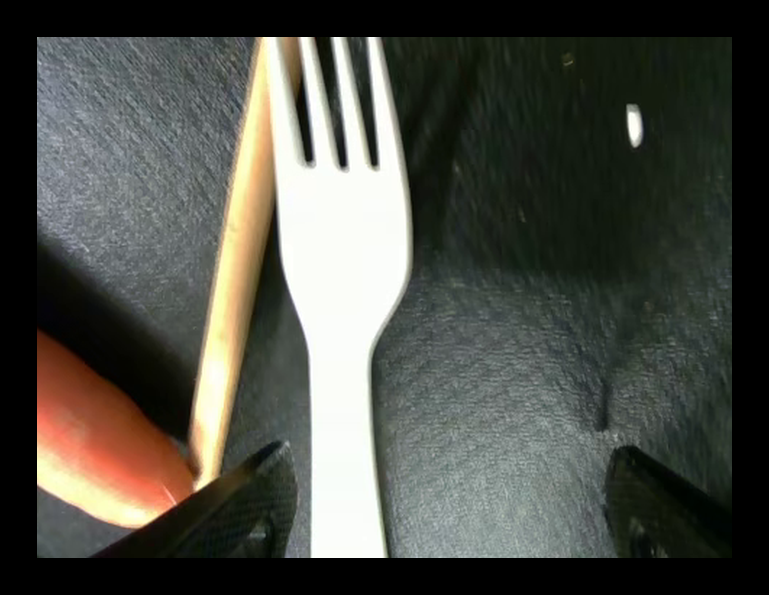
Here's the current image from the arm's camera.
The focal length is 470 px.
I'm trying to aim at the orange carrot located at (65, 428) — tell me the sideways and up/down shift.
Left by 3.2 inches / up by 0.2 inches
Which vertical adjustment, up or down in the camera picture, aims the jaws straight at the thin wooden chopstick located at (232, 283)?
Up
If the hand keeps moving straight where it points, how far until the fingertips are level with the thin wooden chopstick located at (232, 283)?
0.7 inches
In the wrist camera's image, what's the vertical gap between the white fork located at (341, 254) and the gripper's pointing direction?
Up by 1.6 inches
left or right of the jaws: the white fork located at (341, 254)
Left
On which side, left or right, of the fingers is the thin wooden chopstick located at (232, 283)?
Left
